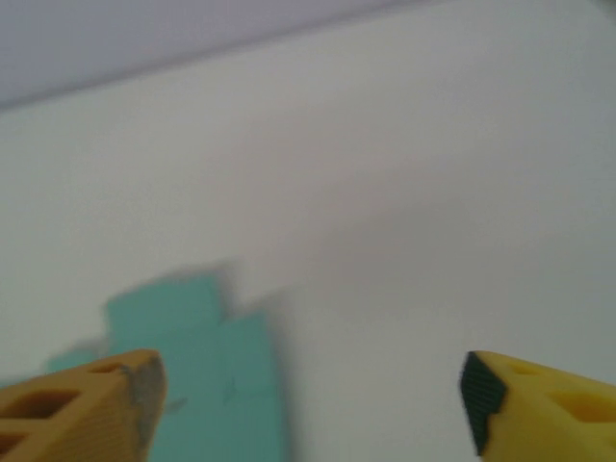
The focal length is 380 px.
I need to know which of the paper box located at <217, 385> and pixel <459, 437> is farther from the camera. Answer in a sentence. Between pixel <459, 437> and the paper box located at <217, 385>, the one that lies farther from the camera is the paper box located at <217, 385>.
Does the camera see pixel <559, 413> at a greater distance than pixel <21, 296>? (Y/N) N
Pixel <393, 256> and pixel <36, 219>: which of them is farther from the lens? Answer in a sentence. Between pixel <393, 256> and pixel <36, 219>, the object deeper in the scene is pixel <36, 219>.
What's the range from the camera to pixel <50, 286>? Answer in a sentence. Pixel <50, 286> is at a depth of 12.8 inches.
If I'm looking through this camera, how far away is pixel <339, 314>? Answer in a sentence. Along the camera's viewing axis, pixel <339, 314> is 10.7 inches out.
